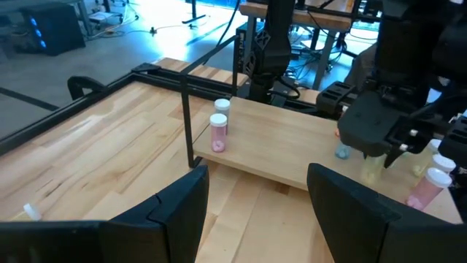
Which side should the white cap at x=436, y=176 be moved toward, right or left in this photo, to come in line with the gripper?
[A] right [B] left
[B]
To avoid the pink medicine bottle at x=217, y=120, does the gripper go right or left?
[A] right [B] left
[A]
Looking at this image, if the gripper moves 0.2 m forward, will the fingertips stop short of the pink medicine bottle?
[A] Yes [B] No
[A]
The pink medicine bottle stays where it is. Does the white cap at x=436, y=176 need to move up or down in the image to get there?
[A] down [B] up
[B]
